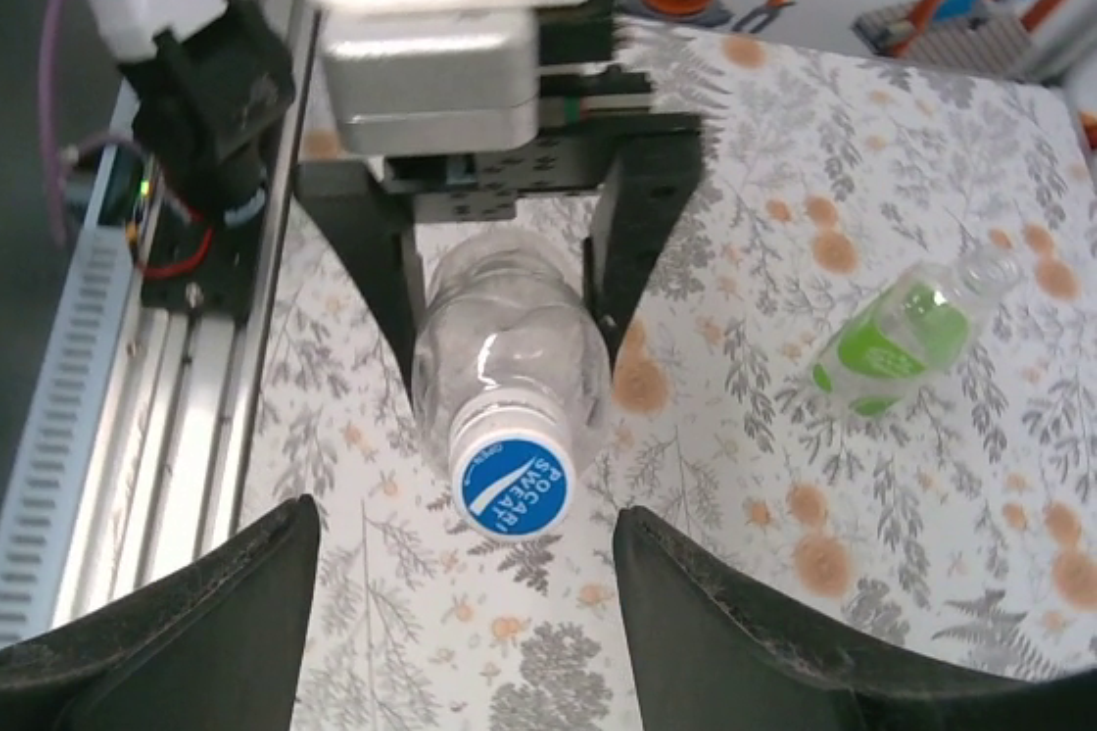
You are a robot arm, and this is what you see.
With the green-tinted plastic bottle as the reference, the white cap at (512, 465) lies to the left in the picture.
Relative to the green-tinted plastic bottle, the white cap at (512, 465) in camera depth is closer.
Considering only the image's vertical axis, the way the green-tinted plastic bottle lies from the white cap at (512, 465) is up.
